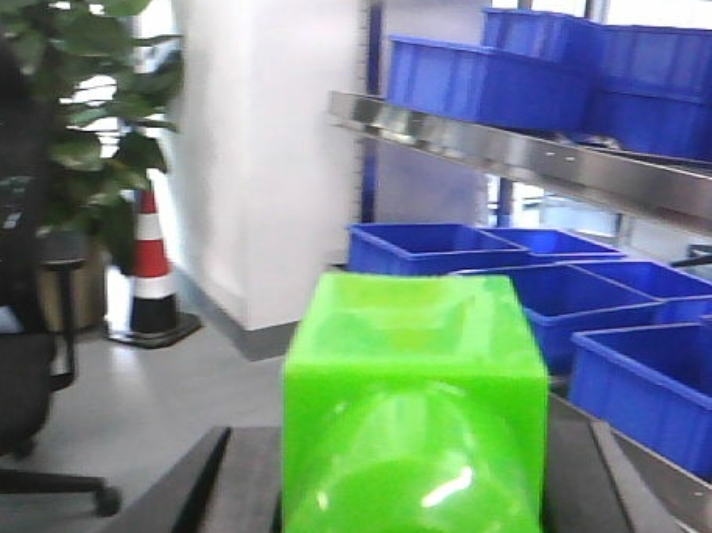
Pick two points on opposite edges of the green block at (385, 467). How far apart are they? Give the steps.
Actual size ≈ 3.0 cm
Endpoints: (282, 467), (546, 467)
Size in the image = 546 - 282 = 264 px
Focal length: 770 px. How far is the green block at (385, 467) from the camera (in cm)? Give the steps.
Distance = focal length * actual size / size in the image = 770 * 3.0 / 264 = 8.8 cm
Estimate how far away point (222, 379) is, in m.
2.340
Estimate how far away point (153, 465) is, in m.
1.919
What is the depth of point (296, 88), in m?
2.222
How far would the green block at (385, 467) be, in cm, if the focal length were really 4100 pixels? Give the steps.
Distance = focal length * actual size / size in the image = 4100 * 3.0 / 264 = 46.6 cm
